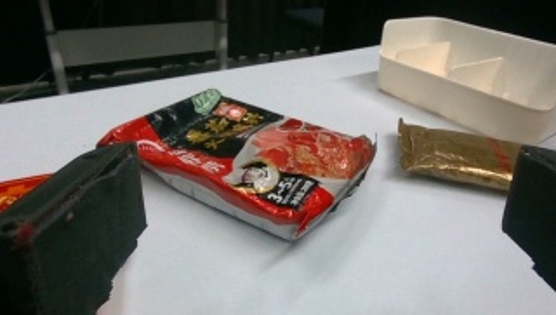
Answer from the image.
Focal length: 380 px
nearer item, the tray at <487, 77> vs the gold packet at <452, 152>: gold packet
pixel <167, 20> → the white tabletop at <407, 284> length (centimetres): 213
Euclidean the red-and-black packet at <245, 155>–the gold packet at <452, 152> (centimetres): 19
